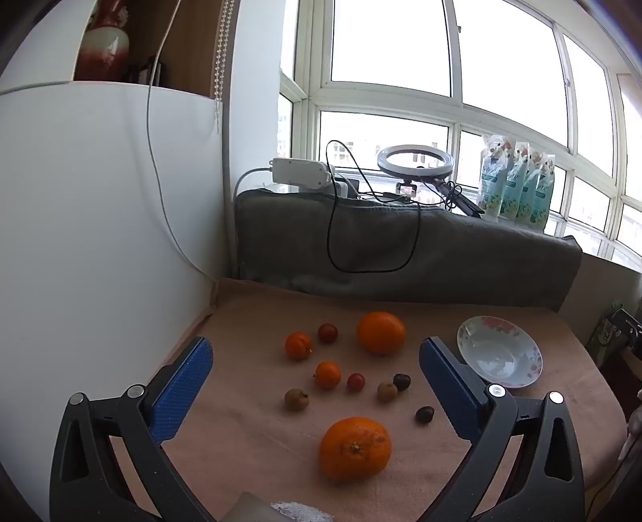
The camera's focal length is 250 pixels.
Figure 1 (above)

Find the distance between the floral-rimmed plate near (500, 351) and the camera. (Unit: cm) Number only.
33.0
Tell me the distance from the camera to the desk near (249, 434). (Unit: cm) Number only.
22.7
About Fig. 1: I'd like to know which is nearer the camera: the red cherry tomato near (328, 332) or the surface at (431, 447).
surface at (431, 447)
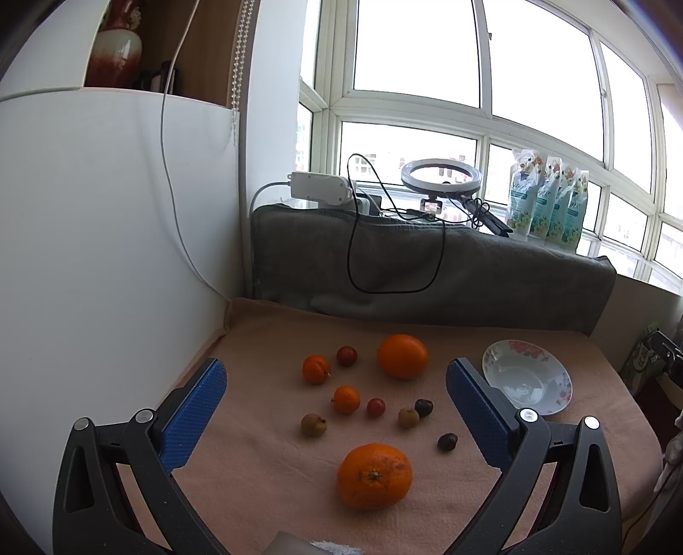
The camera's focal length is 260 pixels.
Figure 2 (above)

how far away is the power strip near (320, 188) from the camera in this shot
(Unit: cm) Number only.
43.3
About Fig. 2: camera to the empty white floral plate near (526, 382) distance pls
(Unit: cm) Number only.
32.8
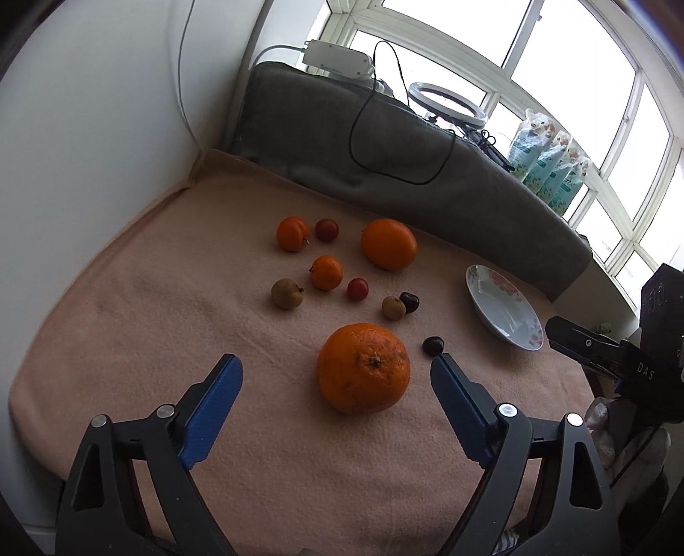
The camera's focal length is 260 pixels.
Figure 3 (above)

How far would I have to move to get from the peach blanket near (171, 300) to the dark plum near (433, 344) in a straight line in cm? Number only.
25.8
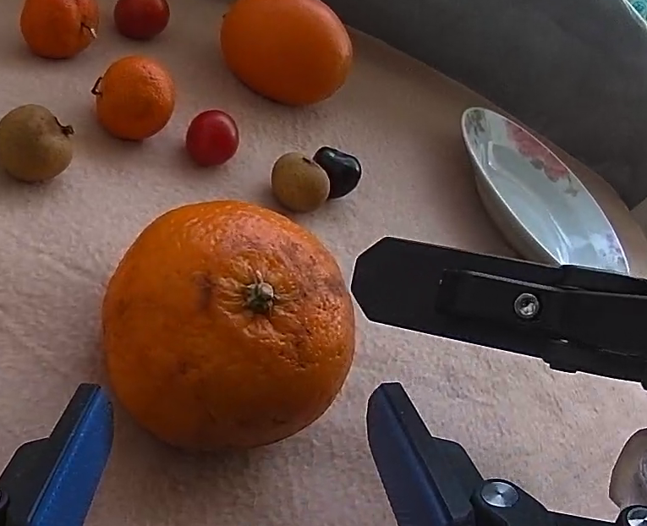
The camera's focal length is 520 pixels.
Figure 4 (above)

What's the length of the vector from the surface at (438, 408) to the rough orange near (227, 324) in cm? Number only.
11.7
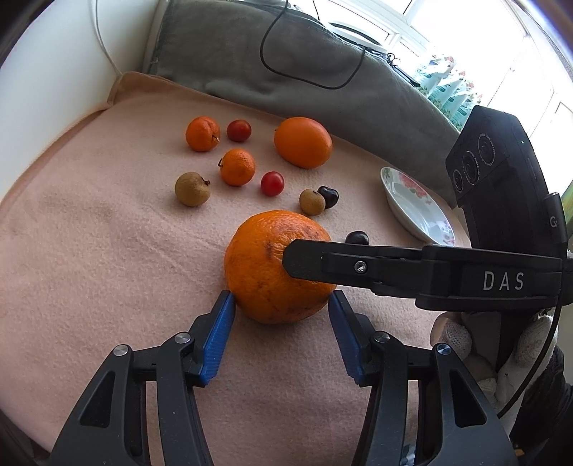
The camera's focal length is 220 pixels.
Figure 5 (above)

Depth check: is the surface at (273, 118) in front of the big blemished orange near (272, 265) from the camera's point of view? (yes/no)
no
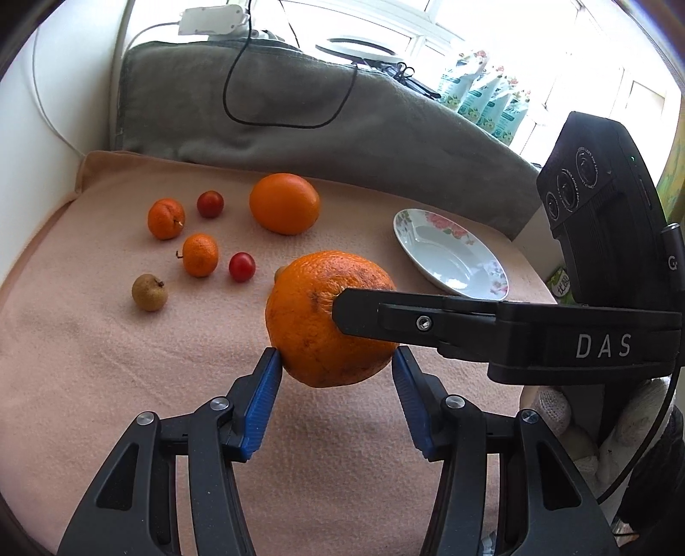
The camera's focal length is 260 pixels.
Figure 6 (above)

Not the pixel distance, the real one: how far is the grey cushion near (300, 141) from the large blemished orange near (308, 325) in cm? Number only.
28.8
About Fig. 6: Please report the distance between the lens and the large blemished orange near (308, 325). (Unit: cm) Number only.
11.0
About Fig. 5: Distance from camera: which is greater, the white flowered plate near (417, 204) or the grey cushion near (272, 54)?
white flowered plate
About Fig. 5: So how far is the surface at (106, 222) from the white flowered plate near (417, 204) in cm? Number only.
45.2
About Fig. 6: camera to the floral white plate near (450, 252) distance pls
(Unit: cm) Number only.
35.5
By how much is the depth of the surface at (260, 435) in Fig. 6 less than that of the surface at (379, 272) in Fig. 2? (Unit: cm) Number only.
35.3
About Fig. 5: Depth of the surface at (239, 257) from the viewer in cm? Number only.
11.6
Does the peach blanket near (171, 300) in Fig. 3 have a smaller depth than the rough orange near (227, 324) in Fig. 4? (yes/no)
no
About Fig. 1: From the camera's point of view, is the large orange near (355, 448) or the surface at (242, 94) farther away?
surface at (242, 94)
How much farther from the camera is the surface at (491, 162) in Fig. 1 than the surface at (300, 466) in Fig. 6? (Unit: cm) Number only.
36.6
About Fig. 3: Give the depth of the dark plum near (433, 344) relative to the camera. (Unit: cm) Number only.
25.9
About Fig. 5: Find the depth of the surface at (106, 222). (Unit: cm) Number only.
12.5
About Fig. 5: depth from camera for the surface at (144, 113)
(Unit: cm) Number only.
22.6
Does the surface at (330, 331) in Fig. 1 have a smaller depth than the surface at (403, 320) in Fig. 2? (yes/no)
yes
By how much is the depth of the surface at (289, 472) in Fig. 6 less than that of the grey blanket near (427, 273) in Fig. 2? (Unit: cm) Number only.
30.3
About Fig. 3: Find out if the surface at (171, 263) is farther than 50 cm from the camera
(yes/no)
no
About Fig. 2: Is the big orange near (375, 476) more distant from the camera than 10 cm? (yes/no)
yes
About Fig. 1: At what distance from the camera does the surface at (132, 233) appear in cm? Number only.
23.1
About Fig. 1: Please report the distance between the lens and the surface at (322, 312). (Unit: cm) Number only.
44.6
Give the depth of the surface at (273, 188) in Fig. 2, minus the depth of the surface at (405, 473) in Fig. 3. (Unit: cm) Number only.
32.6
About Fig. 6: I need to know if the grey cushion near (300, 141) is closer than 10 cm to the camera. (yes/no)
no
